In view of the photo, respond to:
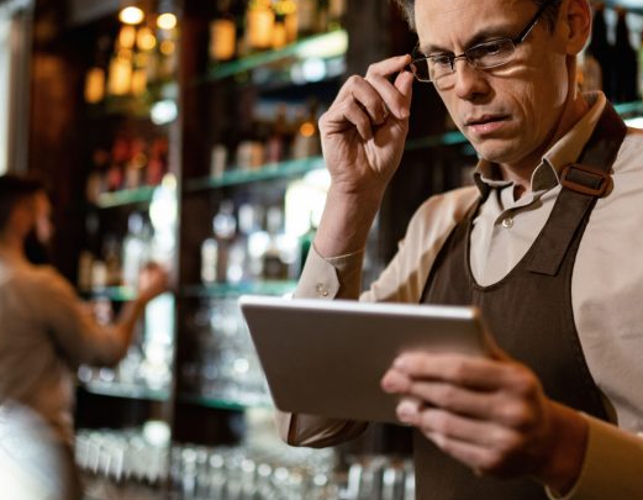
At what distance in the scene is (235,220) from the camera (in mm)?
4482

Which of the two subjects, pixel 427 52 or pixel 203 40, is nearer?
pixel 427 52

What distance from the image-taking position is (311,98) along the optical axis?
4.29m

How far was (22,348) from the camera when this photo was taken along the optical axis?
392 cm

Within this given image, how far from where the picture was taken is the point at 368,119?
5.69ft

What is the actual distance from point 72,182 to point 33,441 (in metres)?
4.47

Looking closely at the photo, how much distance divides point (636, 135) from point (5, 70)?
14.1 ft

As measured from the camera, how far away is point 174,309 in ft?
14.1

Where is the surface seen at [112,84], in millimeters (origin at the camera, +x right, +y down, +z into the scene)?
(-949, -753, 5117)

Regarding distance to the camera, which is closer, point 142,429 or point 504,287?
point 504,287

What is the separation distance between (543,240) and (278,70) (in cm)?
290

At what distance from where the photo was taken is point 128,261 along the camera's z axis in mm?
5005

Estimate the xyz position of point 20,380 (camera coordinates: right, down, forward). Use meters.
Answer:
(-1.05, 0.45, 3.91)

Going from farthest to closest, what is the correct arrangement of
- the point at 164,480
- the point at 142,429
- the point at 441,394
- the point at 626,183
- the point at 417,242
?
1. the point at 142,429
2. the point at 164,480
3. the point at 417,242
4. the point at 626,183
5. the point at 441,394

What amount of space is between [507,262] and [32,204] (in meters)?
2.79

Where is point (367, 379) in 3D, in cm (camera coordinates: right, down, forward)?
(5, 14, 121)

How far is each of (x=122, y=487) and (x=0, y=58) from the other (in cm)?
237

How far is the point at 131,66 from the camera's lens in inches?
201

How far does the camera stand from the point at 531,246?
1.57m

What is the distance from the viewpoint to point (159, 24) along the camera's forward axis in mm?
4857

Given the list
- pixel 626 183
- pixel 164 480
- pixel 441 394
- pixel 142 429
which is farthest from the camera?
pixel 142 429

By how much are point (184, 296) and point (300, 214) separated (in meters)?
0.56

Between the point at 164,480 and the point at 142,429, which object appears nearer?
the point at 164,480
